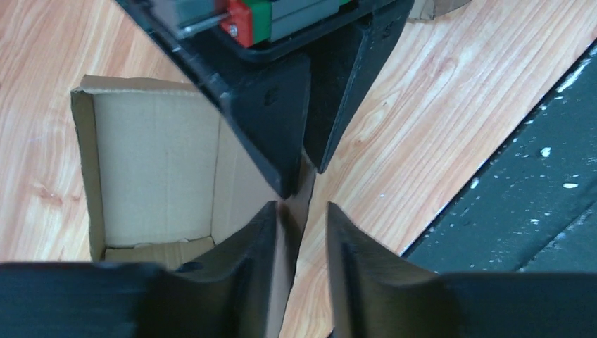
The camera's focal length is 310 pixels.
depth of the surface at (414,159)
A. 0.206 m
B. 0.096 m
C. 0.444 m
A
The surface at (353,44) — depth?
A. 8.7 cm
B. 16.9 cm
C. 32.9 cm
A
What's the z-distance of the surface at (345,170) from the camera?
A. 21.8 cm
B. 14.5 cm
A
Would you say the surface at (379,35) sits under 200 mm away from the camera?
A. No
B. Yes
B
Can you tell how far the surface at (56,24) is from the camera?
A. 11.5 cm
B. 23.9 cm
B
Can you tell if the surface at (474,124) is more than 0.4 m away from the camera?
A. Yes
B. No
B
